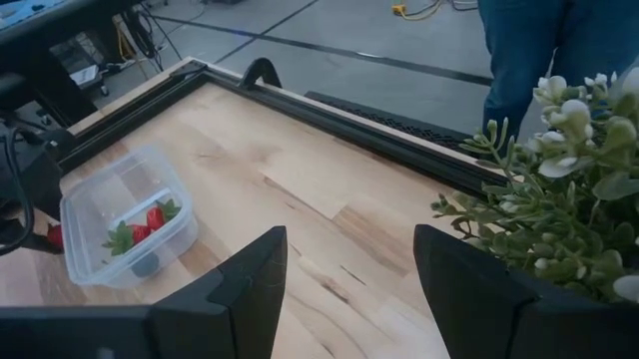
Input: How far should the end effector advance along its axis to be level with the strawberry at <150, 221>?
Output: about 21.1 cm
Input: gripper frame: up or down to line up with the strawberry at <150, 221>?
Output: down
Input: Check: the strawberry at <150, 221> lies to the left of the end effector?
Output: yes
